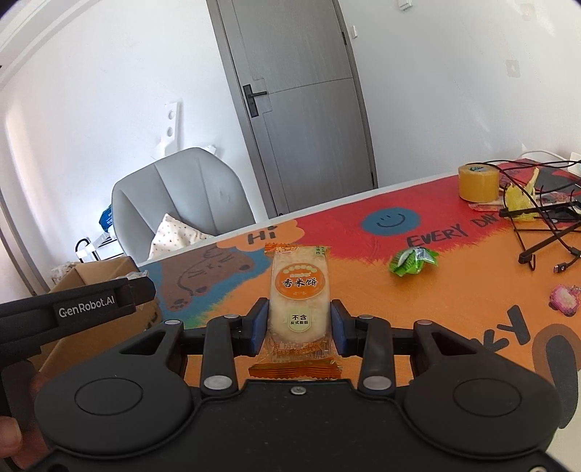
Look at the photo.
The actual distance between point <225, 172> and point <524, 321> is close to 87.4 cm.
Comparing point <169, 131> and point <524, 321>, the more distant object is point <169, 131>.
The vector from point <328, 351> to point <143, 68> has a length of 202.1 cm.
Looking through the camera, point <136, 251> is about 71.7 cm away.
The photo places point <266, 203> at a depth of 192.5 cm.
Depth-wise, of point <328, 351> and point <143, 68>, the nearer is point <328, 351>.
The distance from point <169, 131> to point <266, 203> is 86.2 cm.
